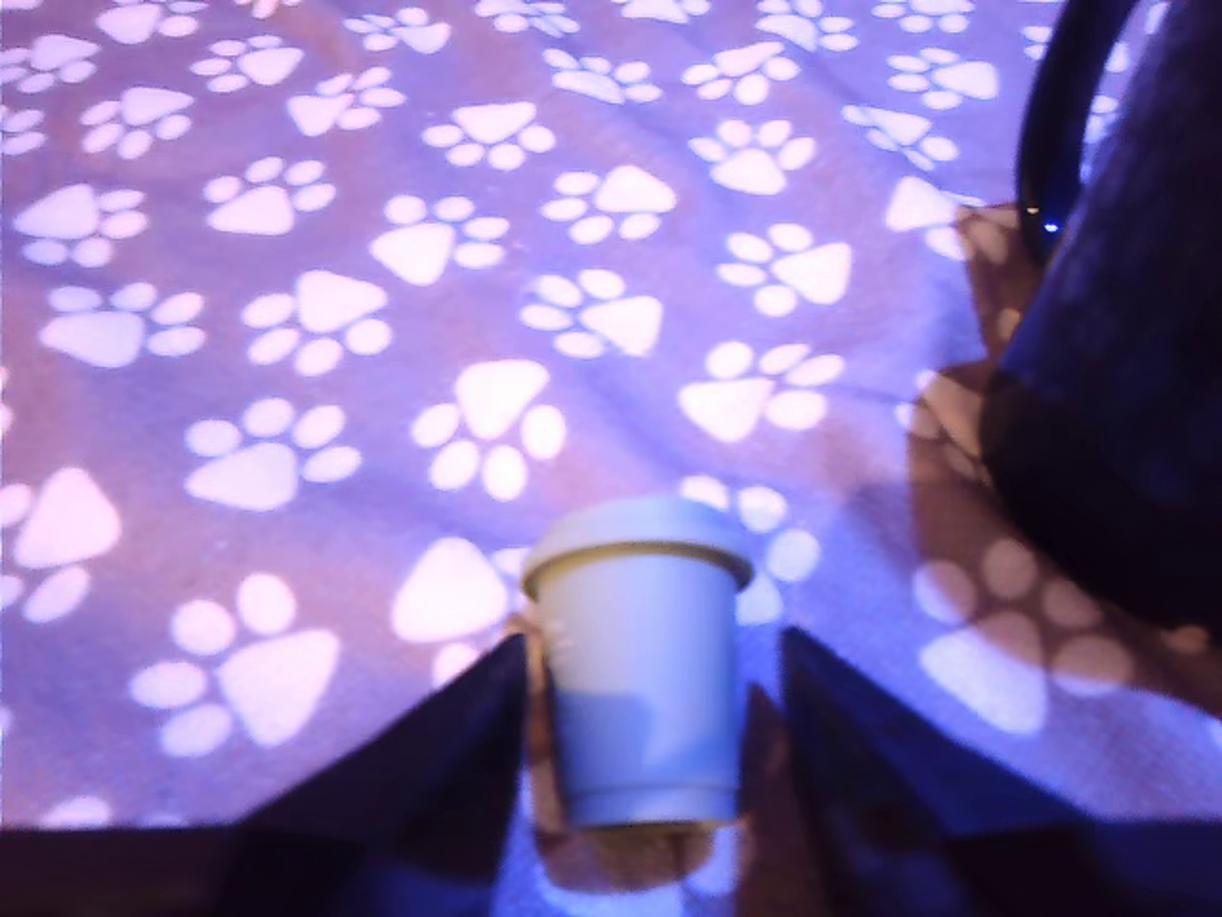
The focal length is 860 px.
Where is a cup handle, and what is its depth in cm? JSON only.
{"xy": [1089, 29], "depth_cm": 17.1}
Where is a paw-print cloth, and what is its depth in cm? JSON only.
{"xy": [384, 285], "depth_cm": 20.1}
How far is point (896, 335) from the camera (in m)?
0.186
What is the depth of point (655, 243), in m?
0.210
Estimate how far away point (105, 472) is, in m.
0.167
